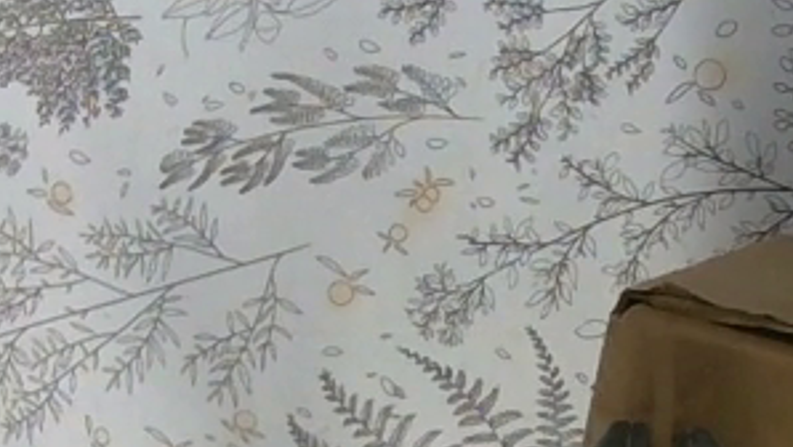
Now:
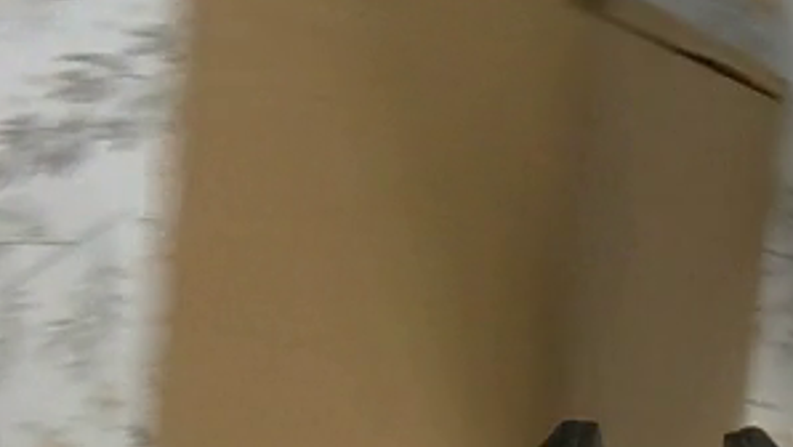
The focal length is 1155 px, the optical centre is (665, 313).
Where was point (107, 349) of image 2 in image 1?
[256, 378]
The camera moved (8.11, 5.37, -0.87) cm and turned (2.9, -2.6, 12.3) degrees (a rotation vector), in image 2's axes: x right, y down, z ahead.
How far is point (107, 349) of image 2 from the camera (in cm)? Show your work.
Match in image 1: (256, 378)
Lens distortion: small
Without the rotation = (256, 378) rotated by (-2.9, 2.6, -12.3) degrees = (341, 515)
Parallax in x = 341 − 107 = 234 px
Pixels from centre = 341 − 665 = -324 px
Depth = (focal length × move right − pixels from centre × move ahead) ÷ parallax = (1155 × 8.11 − (-324) × (-0.87)) ÷ 234 = (9367.05 − 281.88) ÷ 234 = 9085.17 ÷ 234 = 38.8 cm
